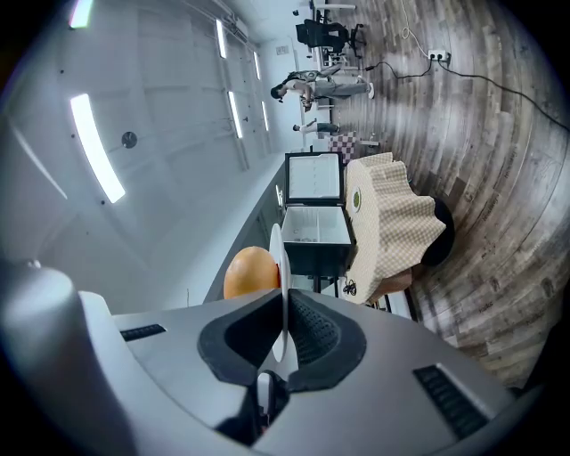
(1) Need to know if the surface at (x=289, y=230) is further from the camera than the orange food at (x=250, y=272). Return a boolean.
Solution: True
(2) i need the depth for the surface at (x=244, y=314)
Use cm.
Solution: 6.8 cm
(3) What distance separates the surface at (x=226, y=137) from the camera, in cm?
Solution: 359.4 cm
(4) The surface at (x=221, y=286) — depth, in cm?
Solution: 163.7 cm
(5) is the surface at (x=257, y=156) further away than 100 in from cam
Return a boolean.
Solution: True
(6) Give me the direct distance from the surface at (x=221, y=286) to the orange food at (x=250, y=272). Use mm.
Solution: 1887 mm
